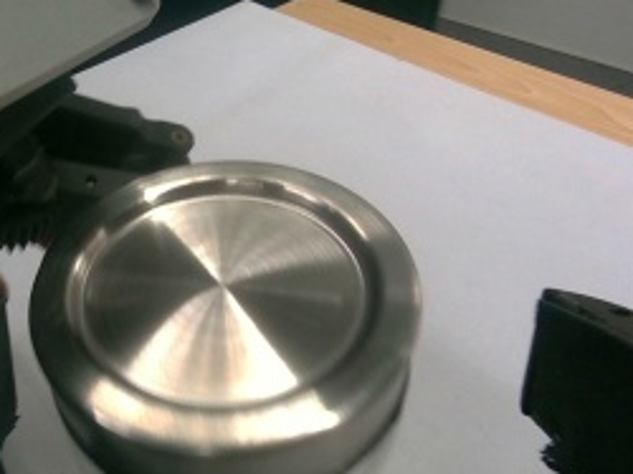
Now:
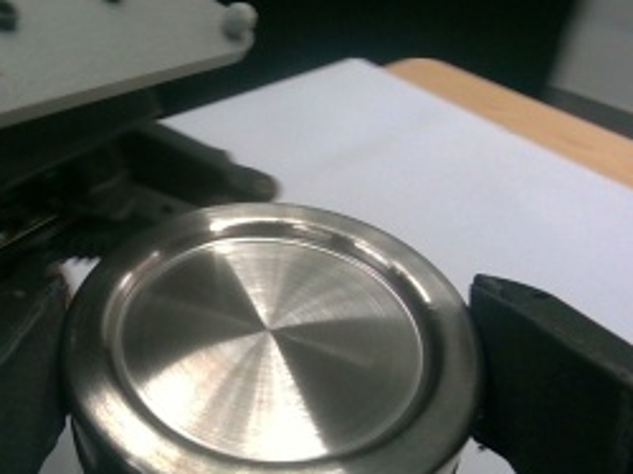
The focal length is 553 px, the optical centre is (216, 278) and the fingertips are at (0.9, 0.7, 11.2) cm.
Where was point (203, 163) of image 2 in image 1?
[119, 126]
